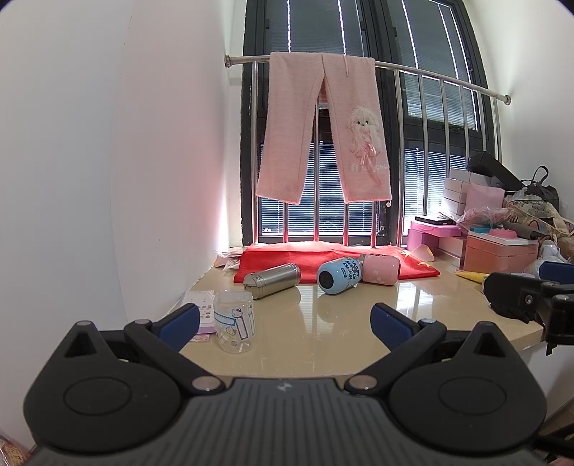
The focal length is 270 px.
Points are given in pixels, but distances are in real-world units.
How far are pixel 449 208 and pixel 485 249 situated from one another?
40.2 centimetres

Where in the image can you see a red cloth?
[323, 260]

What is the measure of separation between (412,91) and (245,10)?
0.986 m

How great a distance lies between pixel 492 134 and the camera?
1.111 meters

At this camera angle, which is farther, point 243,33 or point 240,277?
point 243,33

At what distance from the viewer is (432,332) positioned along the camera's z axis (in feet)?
0.275

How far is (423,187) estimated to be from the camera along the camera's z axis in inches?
44.93

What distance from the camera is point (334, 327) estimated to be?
50.2 cm

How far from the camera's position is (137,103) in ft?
1.269

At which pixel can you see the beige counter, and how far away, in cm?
(323, 329), 49.8 cm

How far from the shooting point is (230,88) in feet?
3.636

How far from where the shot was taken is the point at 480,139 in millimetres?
1093

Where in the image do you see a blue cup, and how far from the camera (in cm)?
(338,276), 64.2 cm

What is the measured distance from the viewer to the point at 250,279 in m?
0.649

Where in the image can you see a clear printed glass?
(233, 322)

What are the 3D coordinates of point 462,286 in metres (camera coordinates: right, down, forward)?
(0.515, 0.138, 0.659)

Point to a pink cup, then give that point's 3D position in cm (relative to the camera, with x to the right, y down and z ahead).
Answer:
(381, 269), at (25.8, 7.9, 70.2)

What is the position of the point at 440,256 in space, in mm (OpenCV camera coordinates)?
(635, 70, 981)

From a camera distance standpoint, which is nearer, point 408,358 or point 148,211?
point 408,358

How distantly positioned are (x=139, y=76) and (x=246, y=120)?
794 mm

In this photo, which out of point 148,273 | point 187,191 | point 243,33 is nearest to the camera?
point 148,273

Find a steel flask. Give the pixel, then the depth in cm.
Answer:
(271,280), 66.6 cm

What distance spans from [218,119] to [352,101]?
0.555 meters
